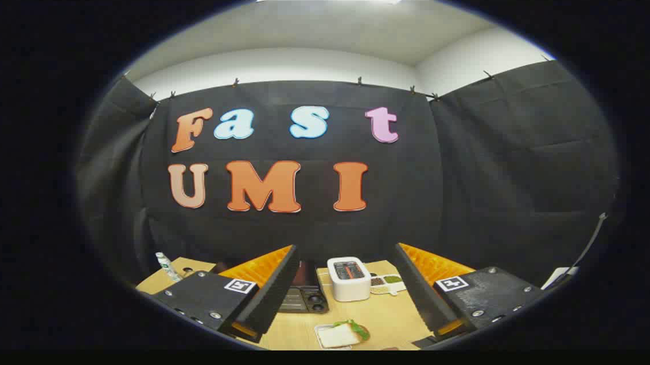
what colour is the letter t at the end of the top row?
Pink
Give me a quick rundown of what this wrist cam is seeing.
A fisheye view of a light wood table between two gripper jaws, with a white appliance, a dark appliance with knobs, and what looks like bread with something green on it. Behind the table, dark cloth is hung up with large colourful letters attached. A bottle stands on the left side of the table.
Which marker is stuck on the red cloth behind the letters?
The cloth is black, and it has no marker visible.
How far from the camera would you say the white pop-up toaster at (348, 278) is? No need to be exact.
approx. 50 cm
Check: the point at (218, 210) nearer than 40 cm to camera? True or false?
false
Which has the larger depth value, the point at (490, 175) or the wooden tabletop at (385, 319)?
the point at (490, 175)
